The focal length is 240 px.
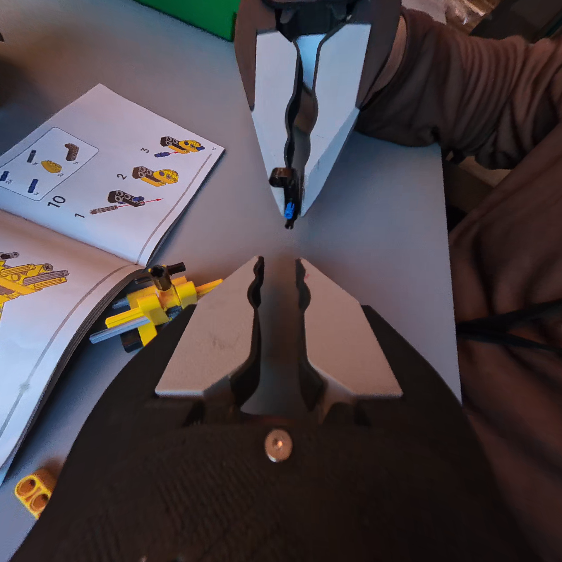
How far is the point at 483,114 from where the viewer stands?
26.6 centimetres

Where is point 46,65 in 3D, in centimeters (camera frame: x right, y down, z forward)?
(-17.3, -15.9, 17.4)

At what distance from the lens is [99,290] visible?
114 millimetres

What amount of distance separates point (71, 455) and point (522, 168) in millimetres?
369

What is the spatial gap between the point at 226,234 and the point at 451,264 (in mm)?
235

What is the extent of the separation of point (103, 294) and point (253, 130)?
0.613ft

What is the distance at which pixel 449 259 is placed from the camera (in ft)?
0.771

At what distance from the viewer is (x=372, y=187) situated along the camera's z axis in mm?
238

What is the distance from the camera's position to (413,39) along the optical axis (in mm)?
211

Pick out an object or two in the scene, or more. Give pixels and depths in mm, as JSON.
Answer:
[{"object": "grey table", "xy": [380, 243], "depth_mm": 215}, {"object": "yellow partly built lego assembly", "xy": [158, 304], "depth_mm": 106}, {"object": "open instruction booklet", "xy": [106, 188], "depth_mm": 153}]

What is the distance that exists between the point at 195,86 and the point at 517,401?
0.354 m

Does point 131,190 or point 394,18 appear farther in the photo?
point 131,190

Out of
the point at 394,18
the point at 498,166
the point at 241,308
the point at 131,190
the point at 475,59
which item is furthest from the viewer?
the point at 498,166

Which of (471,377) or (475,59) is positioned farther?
(475,59)

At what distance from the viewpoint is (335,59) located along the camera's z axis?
0.129 metres

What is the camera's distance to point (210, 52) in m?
0.235

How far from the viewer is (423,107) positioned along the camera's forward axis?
0.834 ft

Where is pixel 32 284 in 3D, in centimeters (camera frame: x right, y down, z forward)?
(-11.0, 0.2, 10.5)
